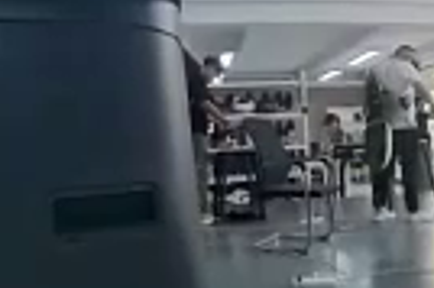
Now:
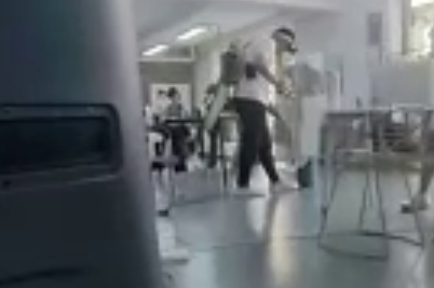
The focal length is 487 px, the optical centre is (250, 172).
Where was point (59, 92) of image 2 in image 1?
[111, 176]
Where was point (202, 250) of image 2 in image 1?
[362, 276]
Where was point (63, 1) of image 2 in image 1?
[115, 110]
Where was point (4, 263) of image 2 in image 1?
out of view
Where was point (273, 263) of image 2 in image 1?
out of view
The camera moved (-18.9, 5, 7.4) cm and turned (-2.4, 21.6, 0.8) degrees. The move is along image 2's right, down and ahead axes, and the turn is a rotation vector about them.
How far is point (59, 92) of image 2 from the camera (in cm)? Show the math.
In image 1: (111, 176)
Lens distortion: too large to triangulate
Depth by eye ≈ 36.7 cm
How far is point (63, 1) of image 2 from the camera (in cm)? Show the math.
In image 1: (115, 110)
Lens distortion: too large to triangulate
Depth by eye ≈ 36.4 cm
